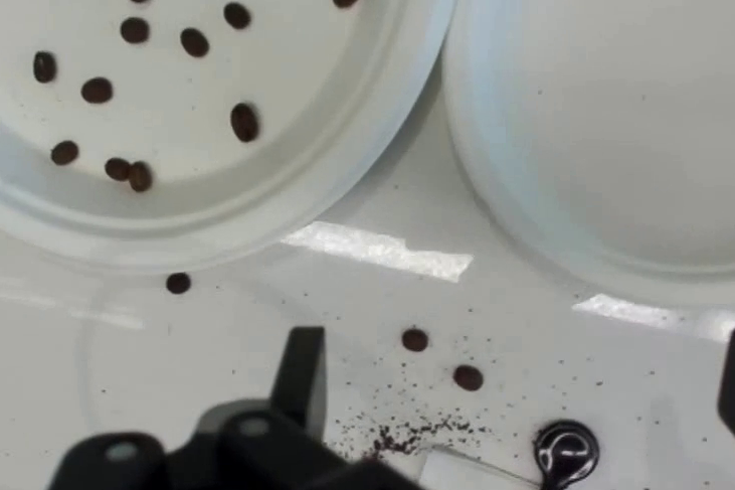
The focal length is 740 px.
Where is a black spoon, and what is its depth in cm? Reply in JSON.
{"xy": [566, 449], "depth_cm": 25.3}
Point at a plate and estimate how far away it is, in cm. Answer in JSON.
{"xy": [325, 64], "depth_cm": 24.0}
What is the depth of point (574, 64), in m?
0.226
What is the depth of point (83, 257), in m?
0.254
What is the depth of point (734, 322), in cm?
23.5
